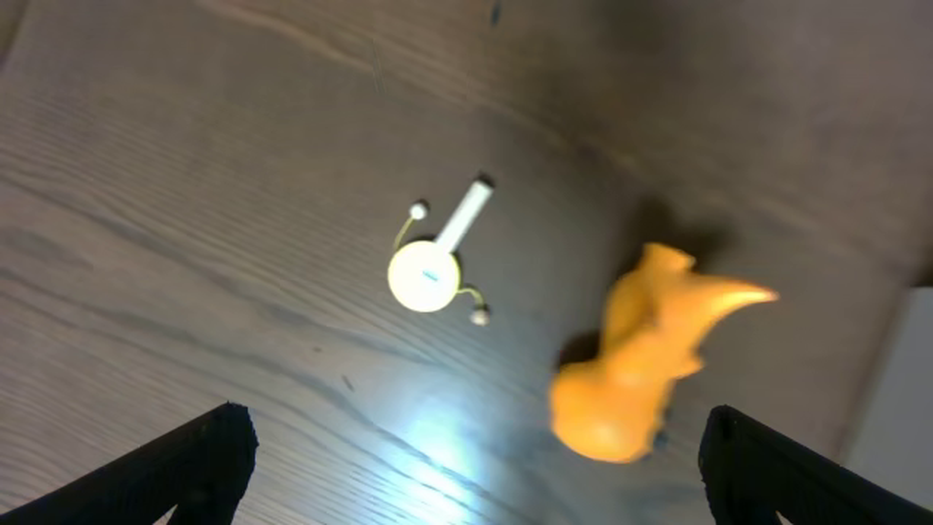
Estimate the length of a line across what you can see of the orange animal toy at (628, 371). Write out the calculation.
Real size ≈ 13.3 cm
Edges: (567, 446), (707, 276)
Size in the image = √((707 − 567)² + (446 − 276)²) = 220 px
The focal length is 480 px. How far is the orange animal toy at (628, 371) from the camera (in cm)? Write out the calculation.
Distance from the camera = focal length × real size / size in the image = 480 × 13.3 / 220 = 29.0 cm
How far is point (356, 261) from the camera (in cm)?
35.2
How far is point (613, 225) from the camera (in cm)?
33.8
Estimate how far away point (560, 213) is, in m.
0.341
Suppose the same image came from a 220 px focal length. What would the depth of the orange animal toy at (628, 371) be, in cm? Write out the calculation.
Distance from the camera = focal length × real size / size in the image = 220 × 13.3 / 220 = 13.3 cm
